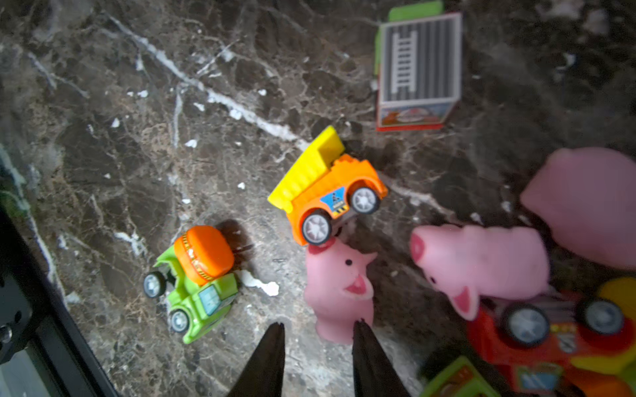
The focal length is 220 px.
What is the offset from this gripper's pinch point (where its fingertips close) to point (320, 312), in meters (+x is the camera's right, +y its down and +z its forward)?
(0.002, -0.006, 0.003)

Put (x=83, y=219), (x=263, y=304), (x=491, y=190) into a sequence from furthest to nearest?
1. (x=83, y=219)
2. (x=263, y=304)
3. (x=491, y=190)

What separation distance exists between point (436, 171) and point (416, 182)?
10 mm

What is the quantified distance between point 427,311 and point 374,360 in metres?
0.057

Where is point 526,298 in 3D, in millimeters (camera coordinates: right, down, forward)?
(77, 32, 80)

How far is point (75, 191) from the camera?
173 millimetres

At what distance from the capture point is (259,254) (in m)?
0.134

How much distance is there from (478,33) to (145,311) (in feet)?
0.817

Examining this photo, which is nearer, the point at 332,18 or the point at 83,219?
the point at 332,18

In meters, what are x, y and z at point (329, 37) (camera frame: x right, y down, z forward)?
(0.008, -0.086, 0.124)

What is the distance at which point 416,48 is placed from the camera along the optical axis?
7.8 centimetres

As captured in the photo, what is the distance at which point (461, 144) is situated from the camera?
0.353 feet

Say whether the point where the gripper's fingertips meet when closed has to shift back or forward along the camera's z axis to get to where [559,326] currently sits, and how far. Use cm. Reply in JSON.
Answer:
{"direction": "back", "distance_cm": 2.0}

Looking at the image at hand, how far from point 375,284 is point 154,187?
0.510 ft

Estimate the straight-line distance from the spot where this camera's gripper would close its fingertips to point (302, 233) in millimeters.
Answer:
39

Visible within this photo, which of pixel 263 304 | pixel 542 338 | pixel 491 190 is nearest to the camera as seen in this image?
pixel 542 338

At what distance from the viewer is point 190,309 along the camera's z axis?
0.112 metres

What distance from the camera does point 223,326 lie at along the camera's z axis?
0.140 meters

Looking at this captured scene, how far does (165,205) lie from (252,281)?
79 millimetres

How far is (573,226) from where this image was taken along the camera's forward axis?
0.081 m

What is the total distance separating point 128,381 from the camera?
158 mm

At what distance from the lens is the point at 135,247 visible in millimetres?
158

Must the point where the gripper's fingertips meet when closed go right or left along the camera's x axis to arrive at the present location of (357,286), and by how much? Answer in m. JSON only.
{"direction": "right", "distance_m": 0.018}

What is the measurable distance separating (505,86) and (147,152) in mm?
213

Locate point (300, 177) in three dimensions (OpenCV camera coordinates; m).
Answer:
(-0.006, -0.011, 0.102)

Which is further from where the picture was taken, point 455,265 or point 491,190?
point 491,190
